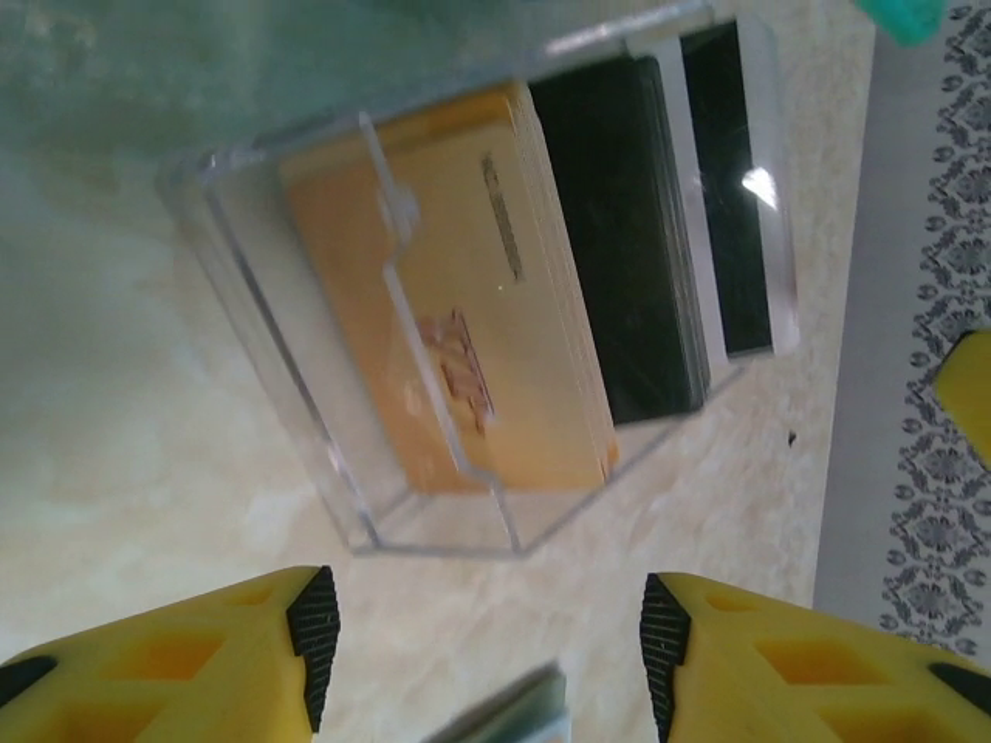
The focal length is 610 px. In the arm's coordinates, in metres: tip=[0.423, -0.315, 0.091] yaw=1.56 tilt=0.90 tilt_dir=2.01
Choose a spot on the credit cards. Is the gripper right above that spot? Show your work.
Credit cards: at (465, 325)
Going straight down, the gripper lands at: (254, 500)
Offset right in the picture ≈ 0.031 m
Offset up in the picture ≈ 0.040 m
Picture right, in the arm's axes = (cos(yaw), sin(yaw)) = (cos(1.56), sin(1.56)) = (0.011, 1.000)
Picture up, in the arm's axes = (-sin(yaw), cos(yaw)) = (-1.000, 0.011)
Move = offset right × picture right + offset up × picture up = 0.031 × (0.011, 1.000) + 0.040 × (-1.000, 0.011) = (-0.040, 0.031) m
Goal = tip + move = (0.423, -0.315) + (-0.040, 0.031) = (0.383, -0.284) m
Distance to move = √((-0.040)² + 0.031²) = 0.051 m
Lined up (within 0.02 m)? 0.051 ≥ 0.02, so no
